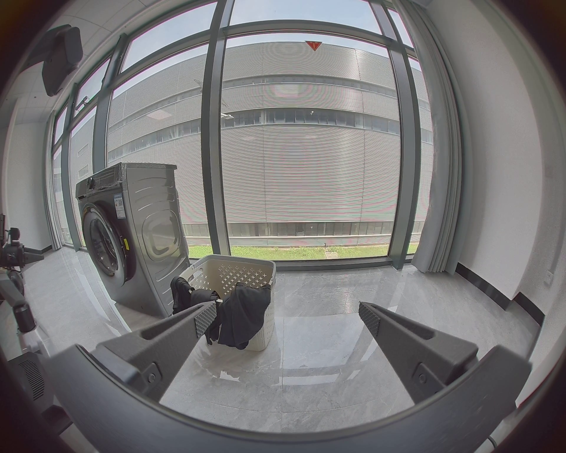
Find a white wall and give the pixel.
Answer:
(501, 177)

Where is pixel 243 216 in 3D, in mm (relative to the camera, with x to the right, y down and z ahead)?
(-306, -74, 1156)

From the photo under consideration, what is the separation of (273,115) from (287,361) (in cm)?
140.9

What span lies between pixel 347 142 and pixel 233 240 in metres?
1.16

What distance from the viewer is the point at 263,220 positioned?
3.826 ft

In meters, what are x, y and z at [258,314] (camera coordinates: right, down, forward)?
(-0.075, 0.266, 0.422)

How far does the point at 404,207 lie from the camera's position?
3.371ft

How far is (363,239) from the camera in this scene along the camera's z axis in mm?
1213

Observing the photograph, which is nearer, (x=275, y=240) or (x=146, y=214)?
(x=146, y=214)

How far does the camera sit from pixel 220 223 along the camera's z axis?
1093 mm

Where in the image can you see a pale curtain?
(436, 177)

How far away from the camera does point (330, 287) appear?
99.3 cm

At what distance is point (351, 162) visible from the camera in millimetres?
1027

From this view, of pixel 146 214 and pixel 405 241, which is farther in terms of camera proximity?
pixel 405 241

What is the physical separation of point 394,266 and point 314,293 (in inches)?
31.84

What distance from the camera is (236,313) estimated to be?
1.340 ft

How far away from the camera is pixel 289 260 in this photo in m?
1.27

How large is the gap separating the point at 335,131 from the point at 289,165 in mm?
420
